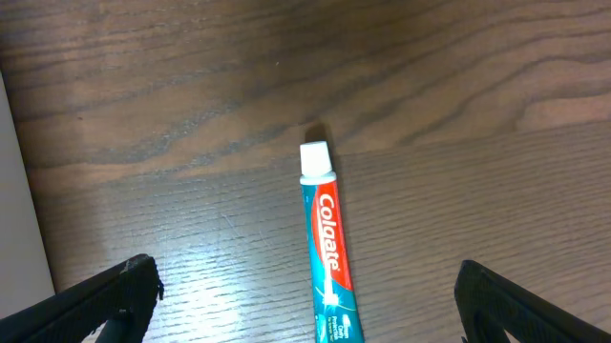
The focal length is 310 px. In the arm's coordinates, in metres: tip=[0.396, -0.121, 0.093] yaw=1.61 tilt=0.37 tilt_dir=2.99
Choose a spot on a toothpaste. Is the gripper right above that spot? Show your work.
Toothpaste: at (336, 314)
Going straight down, the gripper lands at: (291, 213)
Offset right in the image ≈ 0.029 m
Offset up in the image ≈ -0.063 m
Image right, in the arm's axes = (cos(yaw), sin(yaw)) = (cos(1.61), sin(1.61)) = (-0.039, 0.999)
Image up, in the arm's axes = (-sin(yaw), cos(yaw)) = (-0.999, -0.039)
Move = offset right · image right + offset up · image up = 0.029 · (-0.039, 0.999) + (-0.063) · (-0.999, -0.039) = (0.062, 0.031) m
Goal = tip + move = (0.396, -0.121) + (0.062, 0.031) = (0.458, -0.090) m
Length of the move = √(0.062² + 0.031²) = 0.069 m
Lined up (within 0.02 m)? 0.069 ≥ 0.02, so no
